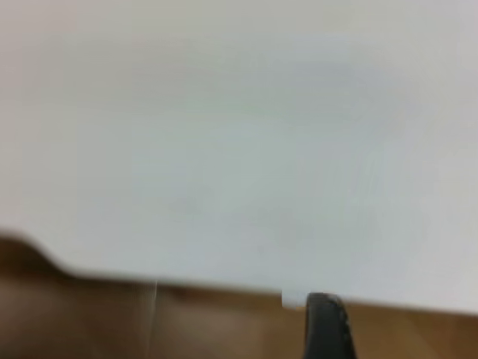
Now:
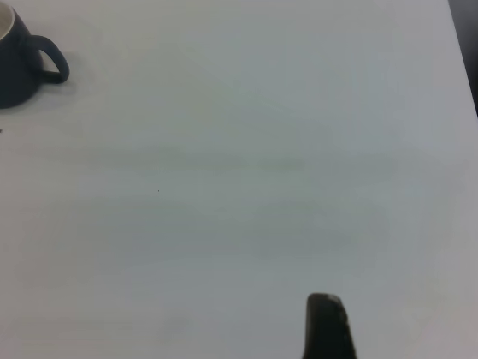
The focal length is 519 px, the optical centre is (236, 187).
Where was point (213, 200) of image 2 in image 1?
[234, 73]
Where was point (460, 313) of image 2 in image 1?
out of view
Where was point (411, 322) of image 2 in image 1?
[434, 224]
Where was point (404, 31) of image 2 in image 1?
out of view
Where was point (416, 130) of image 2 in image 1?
[476, 5]
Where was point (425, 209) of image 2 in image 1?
[471, 102]
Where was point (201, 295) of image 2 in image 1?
[215, 179]
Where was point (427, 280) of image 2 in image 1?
[459, 181]
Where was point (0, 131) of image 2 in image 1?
out of view
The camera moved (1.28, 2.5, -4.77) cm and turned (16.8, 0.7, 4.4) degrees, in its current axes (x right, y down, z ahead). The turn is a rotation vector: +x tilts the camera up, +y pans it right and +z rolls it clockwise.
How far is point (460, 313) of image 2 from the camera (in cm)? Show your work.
Match in image 1: out of view, so can't triangulate
Depth by eye ≈ 46.4 cm
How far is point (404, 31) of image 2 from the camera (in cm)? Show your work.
Match in image 1: out of view, so can't triangulate
Depth by eye ≈ 61.6 cm
